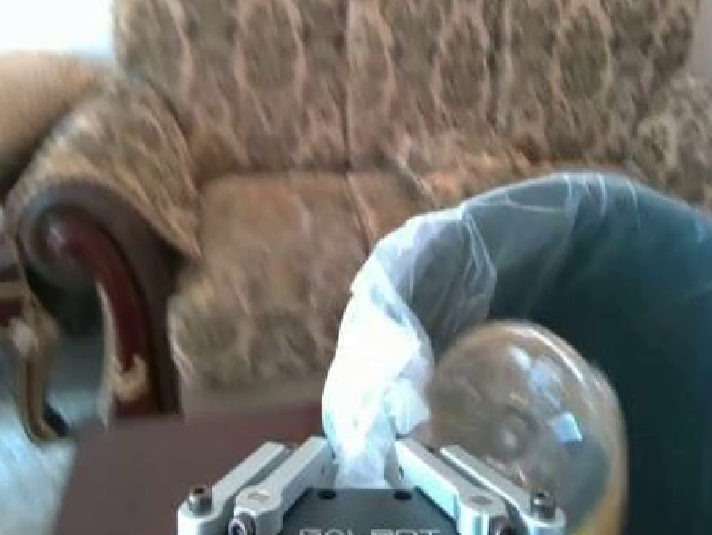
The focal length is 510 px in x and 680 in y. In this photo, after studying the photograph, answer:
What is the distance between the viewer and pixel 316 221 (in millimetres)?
1473

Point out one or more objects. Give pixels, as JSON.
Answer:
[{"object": "white bag liner", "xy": [373, 351]}]

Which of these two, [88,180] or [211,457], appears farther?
[88,180]

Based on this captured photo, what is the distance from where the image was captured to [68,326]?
4.084 ft

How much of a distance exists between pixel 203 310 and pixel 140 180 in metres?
0.29

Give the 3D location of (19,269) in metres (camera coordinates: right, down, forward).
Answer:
(-0.811, 0.004, 1.177)

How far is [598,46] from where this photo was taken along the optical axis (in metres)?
1.84

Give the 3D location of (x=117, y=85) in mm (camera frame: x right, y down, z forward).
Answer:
(-743, -423, 1534)

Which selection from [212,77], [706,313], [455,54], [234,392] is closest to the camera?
[706,313]

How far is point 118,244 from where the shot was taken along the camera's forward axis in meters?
1.14

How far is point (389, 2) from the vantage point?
5.536ft

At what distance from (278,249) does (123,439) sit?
0.61 metres

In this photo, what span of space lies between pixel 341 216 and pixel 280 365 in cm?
41.4

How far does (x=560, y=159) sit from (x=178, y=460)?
5.285ft

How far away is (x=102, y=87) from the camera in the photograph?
152.9 cm

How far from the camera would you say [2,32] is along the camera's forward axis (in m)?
1.73

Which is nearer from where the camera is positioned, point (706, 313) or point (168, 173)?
point (706, 313)

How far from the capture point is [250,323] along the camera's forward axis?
1225 mm
